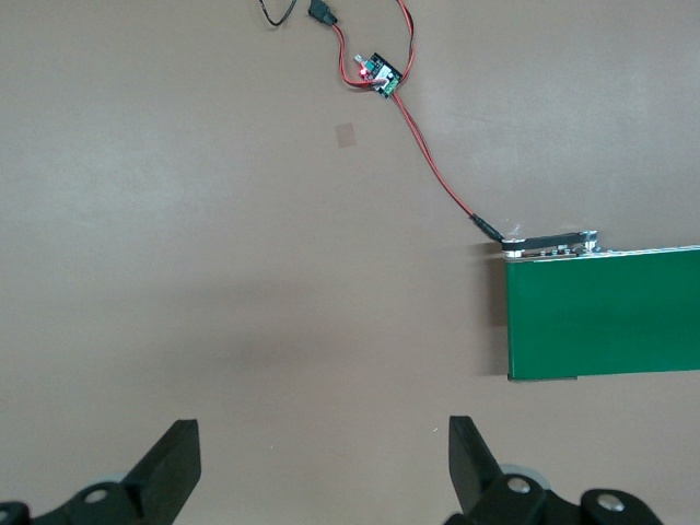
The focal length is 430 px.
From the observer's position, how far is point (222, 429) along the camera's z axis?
25.36 inches

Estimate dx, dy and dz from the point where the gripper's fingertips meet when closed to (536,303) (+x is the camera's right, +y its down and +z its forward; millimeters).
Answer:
(233, -18, 349)

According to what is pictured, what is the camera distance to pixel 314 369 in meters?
0.62

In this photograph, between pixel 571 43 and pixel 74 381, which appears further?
pixel 74 381

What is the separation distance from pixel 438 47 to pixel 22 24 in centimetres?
55.9

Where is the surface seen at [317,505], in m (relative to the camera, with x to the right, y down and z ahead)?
(-0.055, 0.370, 0.653)

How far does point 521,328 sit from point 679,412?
0.29 metres

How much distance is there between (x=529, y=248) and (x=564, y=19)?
29.1cm

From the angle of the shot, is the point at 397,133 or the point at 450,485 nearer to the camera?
the point at 397,133

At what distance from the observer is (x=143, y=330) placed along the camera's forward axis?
62.9 centimetres

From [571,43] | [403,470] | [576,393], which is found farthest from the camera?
[403,470]

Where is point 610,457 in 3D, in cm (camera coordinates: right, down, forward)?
(37.1, 27.5, 60.5)

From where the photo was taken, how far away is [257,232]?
23.37 inches

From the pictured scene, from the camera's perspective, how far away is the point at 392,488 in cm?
63.9

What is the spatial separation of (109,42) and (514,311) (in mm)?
639

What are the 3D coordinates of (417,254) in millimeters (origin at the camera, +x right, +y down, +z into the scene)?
(87, -18, 582)

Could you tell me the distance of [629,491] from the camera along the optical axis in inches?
24.03

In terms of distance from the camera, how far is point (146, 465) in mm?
118

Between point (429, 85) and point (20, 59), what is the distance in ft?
1.83

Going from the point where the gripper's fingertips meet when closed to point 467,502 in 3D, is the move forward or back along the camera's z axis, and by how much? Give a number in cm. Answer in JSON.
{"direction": "back", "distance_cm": 4.0}

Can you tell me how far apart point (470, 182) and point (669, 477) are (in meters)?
0.51

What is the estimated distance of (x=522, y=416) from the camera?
1.988ft

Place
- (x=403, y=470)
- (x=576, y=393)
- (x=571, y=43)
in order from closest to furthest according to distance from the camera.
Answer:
(x=571, y=43) < (x=576, y=393) < (x=403, y=470)

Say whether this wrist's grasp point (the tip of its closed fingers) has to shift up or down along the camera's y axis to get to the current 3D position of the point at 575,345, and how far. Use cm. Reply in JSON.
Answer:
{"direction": "down", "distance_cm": 3.3}

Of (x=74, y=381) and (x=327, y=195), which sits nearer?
(x=327, y=195)

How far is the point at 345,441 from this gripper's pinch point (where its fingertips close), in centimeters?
50.9

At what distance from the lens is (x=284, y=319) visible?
24.02 inches
